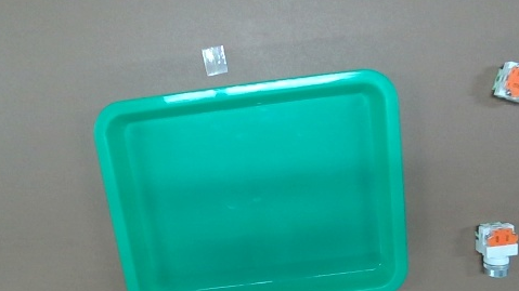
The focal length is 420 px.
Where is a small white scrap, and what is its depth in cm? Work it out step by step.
Position in the image: (213, 56)
Edges: (212, 47), (217, 74)
Size in pixels = √((217 − 212)² + (74 − 47)²) = 27 px
Physical size ≈ 3.1 cm
Distance = focal length × physical size ÷ size in pixels = 420 × 3.1 ÷ 27 = 48.2 cm
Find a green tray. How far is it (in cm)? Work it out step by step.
Position in the image: (255, 195)
Edges: (111, 215), (402, 179)
Size in pixels = √((402 − 111)² + (215 − 179)²) = 293 px
Physical size ≈ 33.5 cm
Distance = focal length × physical size ÷ size in pixels = 420 × 33.5 ÷ 293 = 48.0 cm
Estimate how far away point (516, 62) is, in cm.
46.9
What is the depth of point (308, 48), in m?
0.469
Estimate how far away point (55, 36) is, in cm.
46.6
